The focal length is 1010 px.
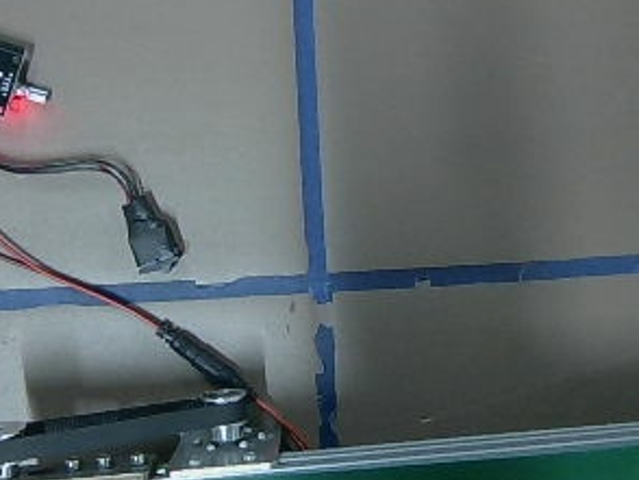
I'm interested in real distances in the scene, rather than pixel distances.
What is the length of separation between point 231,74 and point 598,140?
0.623 feet

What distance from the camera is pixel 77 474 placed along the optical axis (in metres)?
0.451

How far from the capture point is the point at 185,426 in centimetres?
47.0

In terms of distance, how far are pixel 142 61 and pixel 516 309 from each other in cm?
22.7

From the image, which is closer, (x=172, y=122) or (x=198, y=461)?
(x=198, y=461)

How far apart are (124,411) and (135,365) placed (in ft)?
0.139

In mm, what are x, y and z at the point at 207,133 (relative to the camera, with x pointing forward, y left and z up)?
(506, 56, 54)

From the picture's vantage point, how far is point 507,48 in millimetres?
505

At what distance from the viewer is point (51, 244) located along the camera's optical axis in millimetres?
510

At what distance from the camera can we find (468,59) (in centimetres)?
50.5

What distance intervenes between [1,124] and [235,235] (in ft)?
0.422

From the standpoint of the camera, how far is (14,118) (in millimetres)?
503

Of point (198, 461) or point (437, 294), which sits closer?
point (198, 461)

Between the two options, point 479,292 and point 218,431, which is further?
point 479,292

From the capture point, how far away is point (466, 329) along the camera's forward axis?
518 mm

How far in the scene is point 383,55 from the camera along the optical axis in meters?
0.504

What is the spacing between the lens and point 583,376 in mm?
522

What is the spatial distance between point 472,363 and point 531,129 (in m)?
0.124

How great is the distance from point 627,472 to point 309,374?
16.1cm

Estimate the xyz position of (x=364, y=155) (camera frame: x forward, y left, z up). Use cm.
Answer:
(50.8, -2.3, 4.3)

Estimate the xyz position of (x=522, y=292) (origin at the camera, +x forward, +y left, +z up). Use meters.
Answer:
(0.517, -0.104, -0.027)
